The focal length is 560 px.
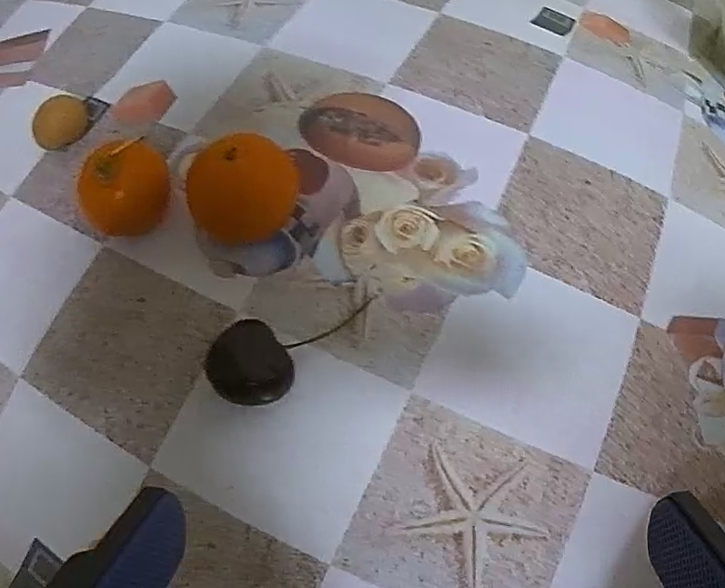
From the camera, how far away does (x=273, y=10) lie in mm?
266

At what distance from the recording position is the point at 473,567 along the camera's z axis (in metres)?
0.155

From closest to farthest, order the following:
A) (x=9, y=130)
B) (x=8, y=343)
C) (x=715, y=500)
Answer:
(x=715, y=500) < (x=8, y=343) < (x=9, y=130)

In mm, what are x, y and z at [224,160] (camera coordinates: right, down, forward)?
(-47, -45, 181)

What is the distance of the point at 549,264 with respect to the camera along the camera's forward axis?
7.86 inches

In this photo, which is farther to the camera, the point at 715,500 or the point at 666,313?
the point at 666,313

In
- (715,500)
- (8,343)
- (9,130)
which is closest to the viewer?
(715,500)

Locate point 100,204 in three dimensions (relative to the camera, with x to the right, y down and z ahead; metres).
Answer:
(-0.096, -0.033, 0.186)

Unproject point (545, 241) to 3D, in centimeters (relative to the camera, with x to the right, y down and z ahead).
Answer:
(6.9, -2.1, 20.4)

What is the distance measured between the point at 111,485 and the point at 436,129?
0.186 m

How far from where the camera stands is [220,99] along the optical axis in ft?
0.783

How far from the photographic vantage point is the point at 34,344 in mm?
188

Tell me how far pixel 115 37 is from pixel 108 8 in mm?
35

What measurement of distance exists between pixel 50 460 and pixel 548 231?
0.665 feet

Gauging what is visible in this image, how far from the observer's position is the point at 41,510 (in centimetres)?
16.0

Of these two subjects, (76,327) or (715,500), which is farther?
(76,327)

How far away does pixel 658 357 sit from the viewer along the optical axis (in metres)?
0.182

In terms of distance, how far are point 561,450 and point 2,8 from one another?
0.424m

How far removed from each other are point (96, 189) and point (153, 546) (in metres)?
0.139

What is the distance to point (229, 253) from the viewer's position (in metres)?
0.204

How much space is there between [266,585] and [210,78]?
21.6 centimetres

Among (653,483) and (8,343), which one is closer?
(653,483)

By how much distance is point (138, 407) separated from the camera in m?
0.178
